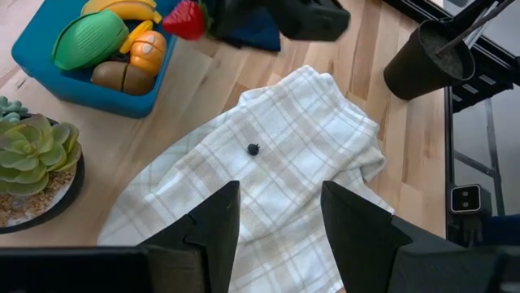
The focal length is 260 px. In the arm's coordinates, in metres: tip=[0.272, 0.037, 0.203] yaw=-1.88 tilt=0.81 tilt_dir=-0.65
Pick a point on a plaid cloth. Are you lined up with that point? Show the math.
Plaid cloth: at (276, 155)
Going straight down, the gripper lands at: (208, 237)
Offset right in the picture ~ 0.078 m
Offset up in the picture ~ 0.101 m
Picture right, in the arm's axes = (cos(yaw), sin(yaw)) = (cos(-1.88), sin(-1.88)) = (-0.304, -0.953)
Picture up, in the arm's axes = (-sin(yaw), cos(yaw)) = (0.953, -0.304)
Move = offset right * picture right + offset up * picture up = 0.078 * (-0.304, -0.953) + 0.101 * (0.953, -0.304) = (0.073, -0.105) m
New position = tip + move = (0.272, 0.037) + (0.073, -0.105) = (0.345, -0.068) m
Length of the move = sqrt(0.073**2 + (-0.105)**2) = 0.128 m
Lined up (within 0.02 m)? 0.128 >= 0.02, so no
